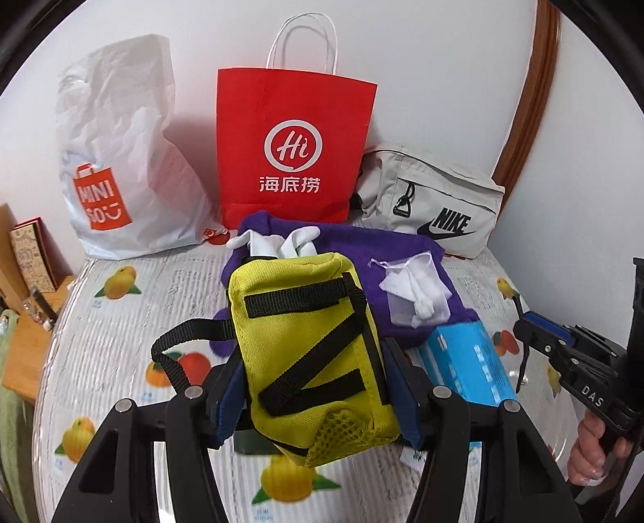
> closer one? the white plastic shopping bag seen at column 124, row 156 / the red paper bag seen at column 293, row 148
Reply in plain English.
The white plastic shopping bag is closer.
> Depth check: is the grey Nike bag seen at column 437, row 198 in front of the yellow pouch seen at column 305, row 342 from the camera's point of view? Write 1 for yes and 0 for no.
0
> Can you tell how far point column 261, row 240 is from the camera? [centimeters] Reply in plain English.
Somewhere near 29.5 centimetres.
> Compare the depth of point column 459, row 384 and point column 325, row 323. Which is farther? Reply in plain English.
I think point column 459, row 384.
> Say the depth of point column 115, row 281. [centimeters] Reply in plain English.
29.0 centimetres.
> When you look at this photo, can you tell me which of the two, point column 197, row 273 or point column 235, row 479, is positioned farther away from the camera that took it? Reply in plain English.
The more distant is point column 197, row 273.
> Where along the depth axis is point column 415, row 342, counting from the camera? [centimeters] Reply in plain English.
It's 30.1 centimetres away.
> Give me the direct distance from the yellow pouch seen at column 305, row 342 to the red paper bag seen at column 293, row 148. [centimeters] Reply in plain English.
31.6 centimetres or so.
